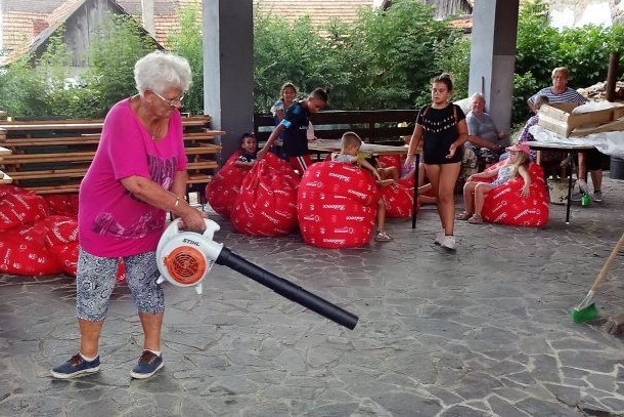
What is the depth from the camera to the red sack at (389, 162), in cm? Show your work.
Edge pixels: (378, 159), (401, 159)
True size across the line of sight ≈ 31.7 cm
Size in pixels = 401 - 378 = 23 px
Focal length ≈ 650 px
Depth = focal length × true size / size in pixels = 650 × 31.7 / 23 = 895.9 cm
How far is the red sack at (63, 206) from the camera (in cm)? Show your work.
Edge pixels: (43, 197), (78, 197)
True size across the line of sight ≈ 37.4 cm
Size in pixels = 78 - 43 = 35 px
Depth = focal length × true size / size in pixels = 650 × 37.4 / 35 = 694.6 cm
